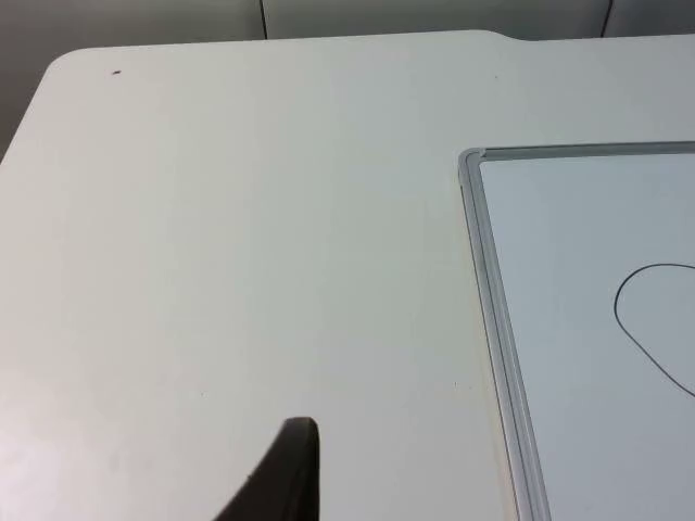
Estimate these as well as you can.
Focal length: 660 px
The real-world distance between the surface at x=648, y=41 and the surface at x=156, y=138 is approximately 0.525 m.
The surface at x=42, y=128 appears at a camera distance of 0.654 m.
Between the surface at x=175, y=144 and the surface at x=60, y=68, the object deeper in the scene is the surface at x=60, y=68.
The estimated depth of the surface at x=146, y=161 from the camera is 0.614 m.
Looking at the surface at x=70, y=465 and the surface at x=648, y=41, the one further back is the surface at x=648, y=41.
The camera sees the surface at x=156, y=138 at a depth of 0.637 m.
